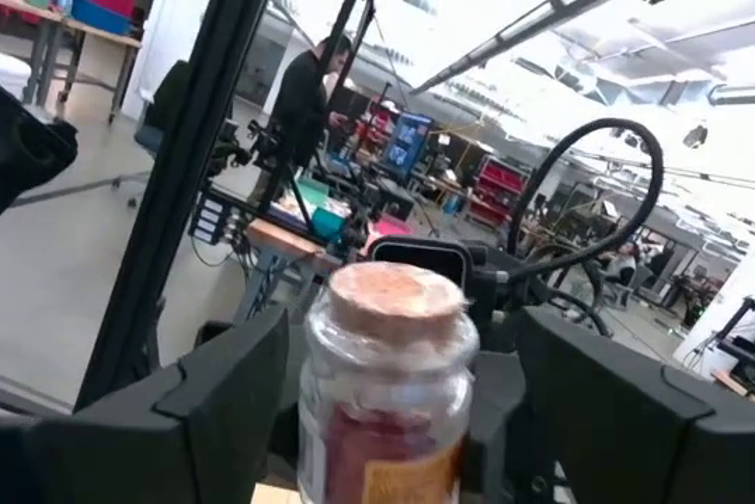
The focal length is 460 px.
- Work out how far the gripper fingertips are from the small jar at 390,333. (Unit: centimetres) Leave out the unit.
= 1.9
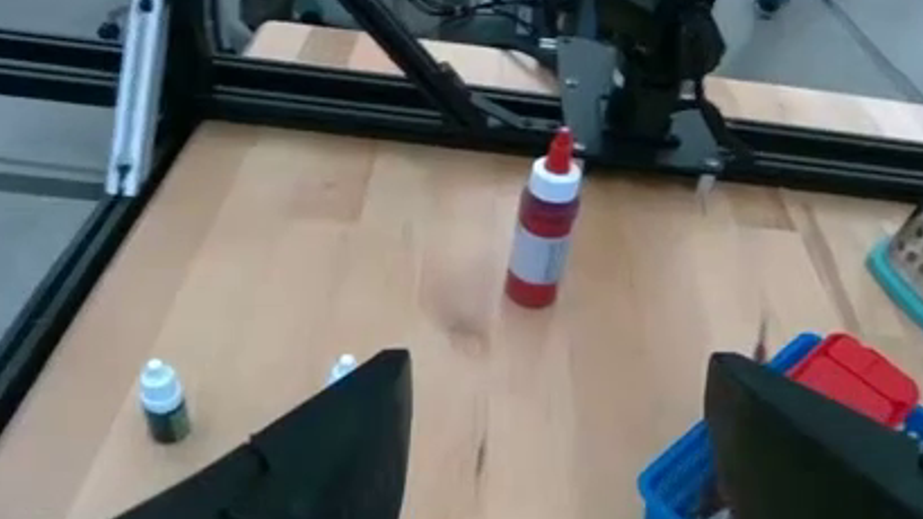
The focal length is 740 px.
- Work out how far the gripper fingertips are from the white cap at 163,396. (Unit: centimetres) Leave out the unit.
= 28.7
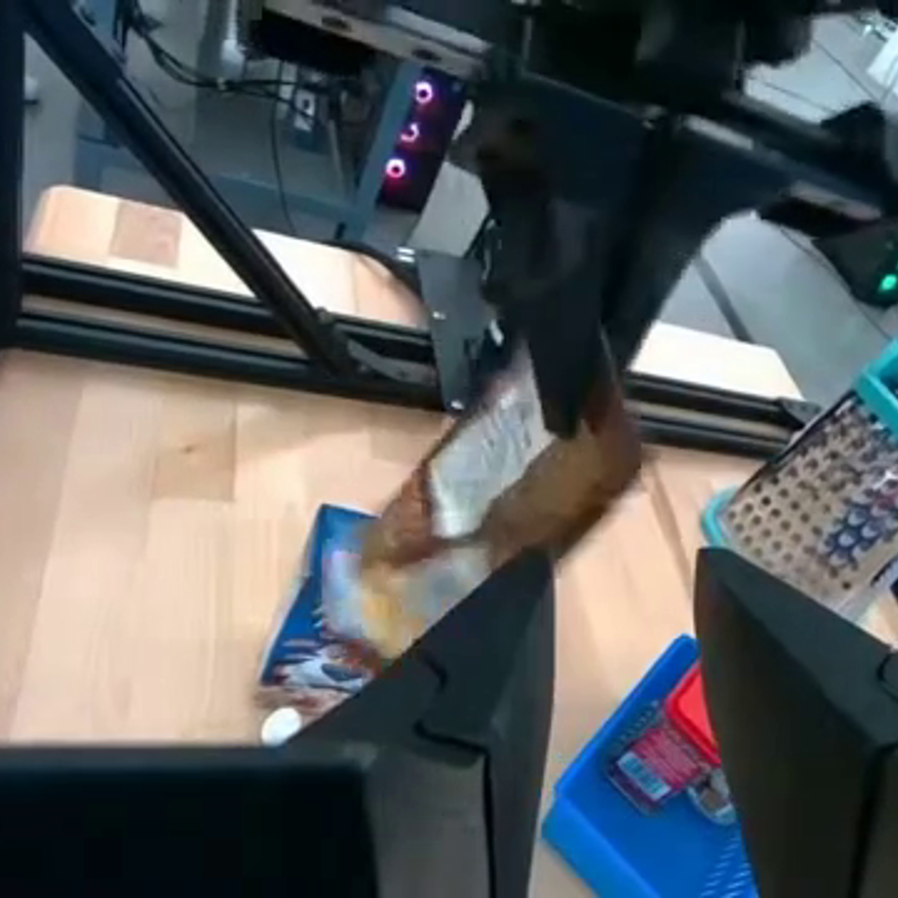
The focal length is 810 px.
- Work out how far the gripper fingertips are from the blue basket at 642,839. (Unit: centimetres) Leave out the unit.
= 41.7
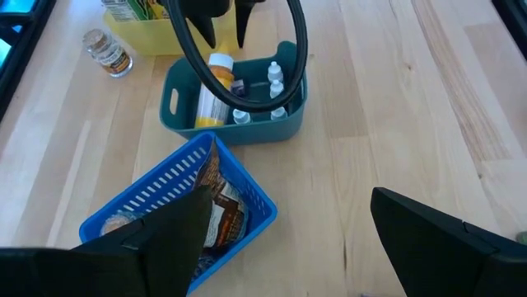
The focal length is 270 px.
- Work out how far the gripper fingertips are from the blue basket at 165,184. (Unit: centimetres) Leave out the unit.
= 20.0
